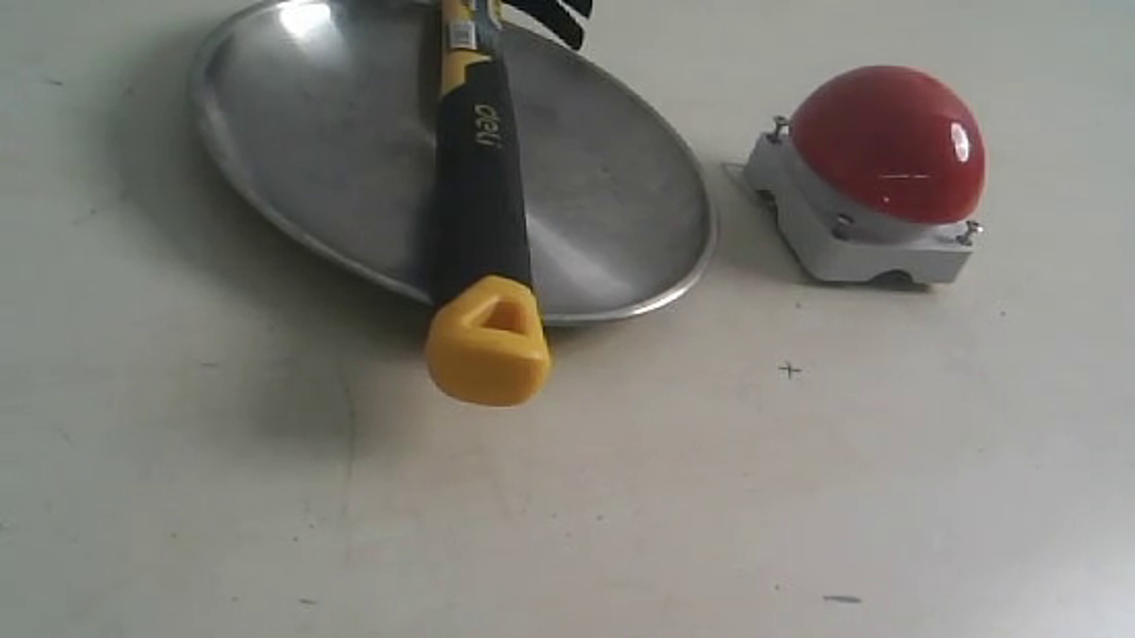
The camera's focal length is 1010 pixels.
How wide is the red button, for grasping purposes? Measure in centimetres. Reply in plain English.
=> The real-world width of the red button is close to 8 centimetres.
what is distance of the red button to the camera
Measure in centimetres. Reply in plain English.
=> Seen from the camera, the red button lies at a depth of 40 centimetres.
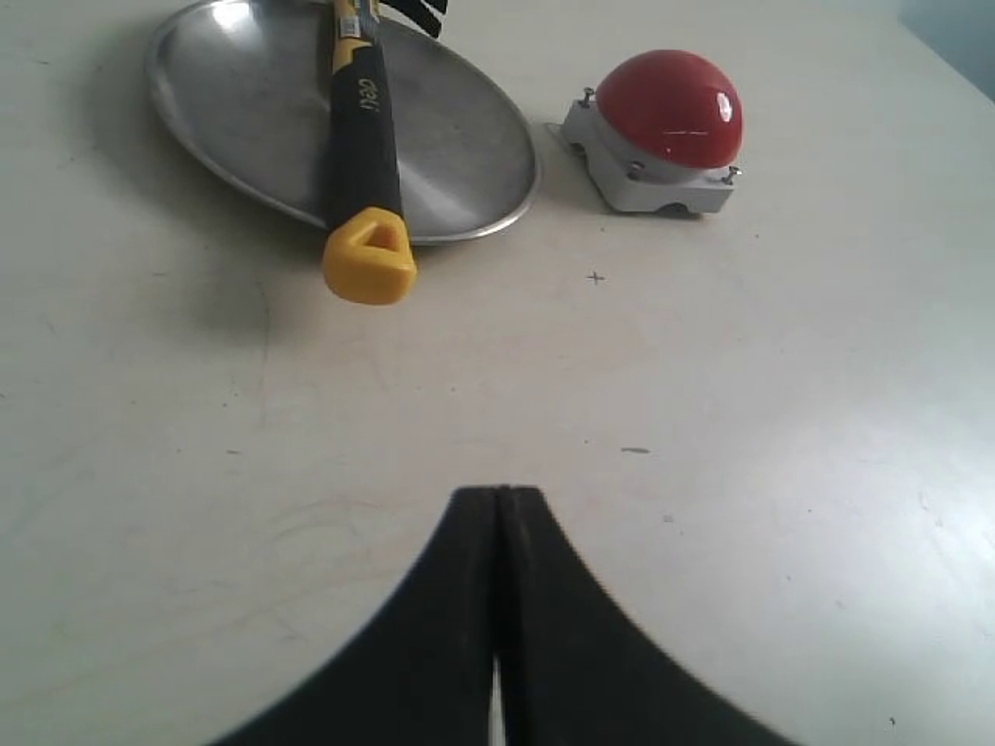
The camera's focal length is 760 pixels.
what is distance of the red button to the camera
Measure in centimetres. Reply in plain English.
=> Seen from the camera, the red button lies at a depth of 40 centimetres.
